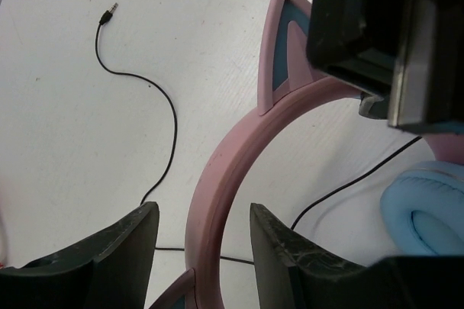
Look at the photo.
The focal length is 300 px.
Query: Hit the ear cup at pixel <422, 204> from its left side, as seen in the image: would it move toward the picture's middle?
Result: no
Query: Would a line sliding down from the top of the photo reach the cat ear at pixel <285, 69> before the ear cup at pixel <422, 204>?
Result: yes
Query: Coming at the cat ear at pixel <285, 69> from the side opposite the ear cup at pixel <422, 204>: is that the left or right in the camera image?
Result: left
